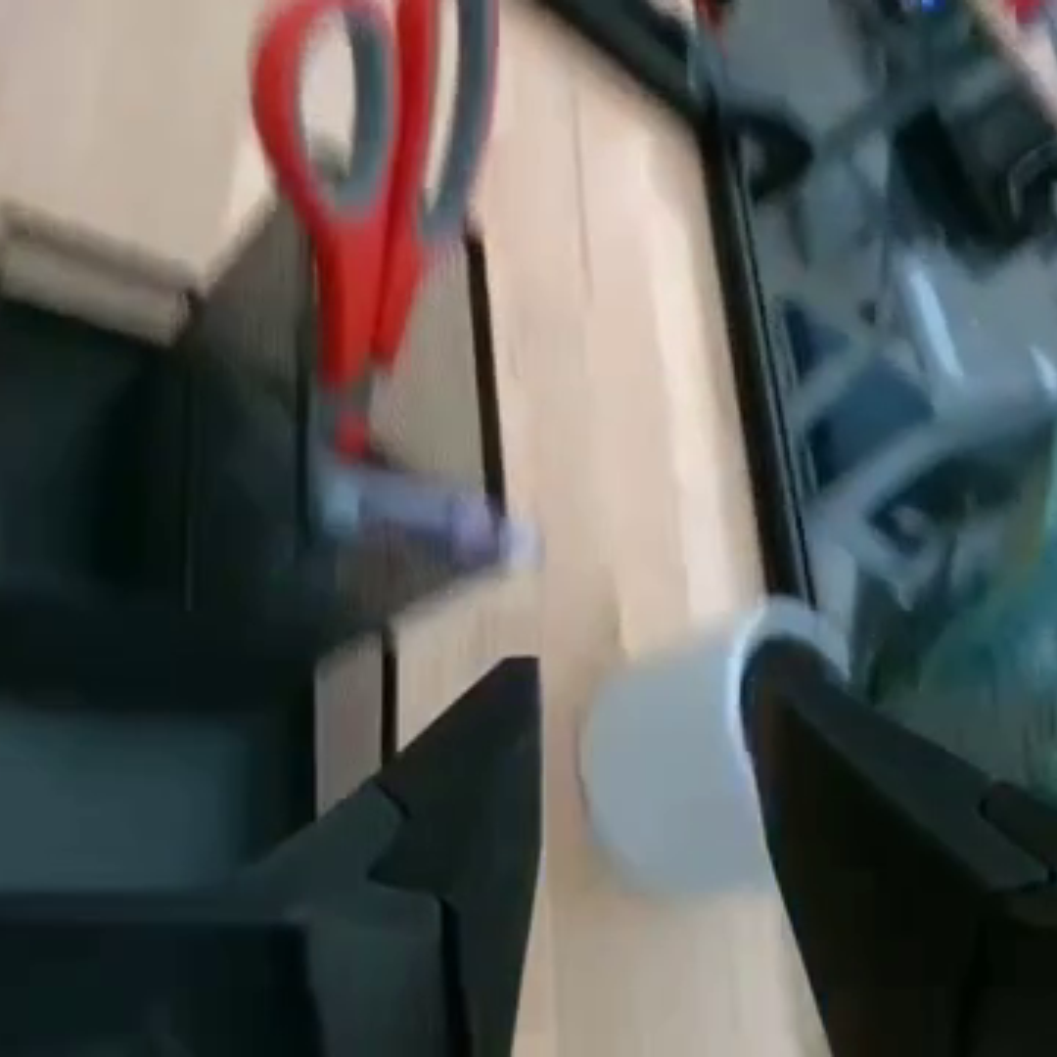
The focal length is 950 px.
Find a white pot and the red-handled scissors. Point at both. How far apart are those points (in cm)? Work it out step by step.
White pot: pixel (673, 805), depth ≈ 32.1 cm
Red-handled scissors: pixel (380, 224), depth ≈ 21.7 cm
Difference in the image plane ≈ 18.2 cm
Depth difference = 32.1 - 21.7 = 10.4 cm
Straight-line distance = √(difference in the image plane² + depth difference²) = √(18.2² + 10.4²) = 21.0 cm
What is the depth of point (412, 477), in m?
0.231
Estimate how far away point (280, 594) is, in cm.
22.3
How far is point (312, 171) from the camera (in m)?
0.193
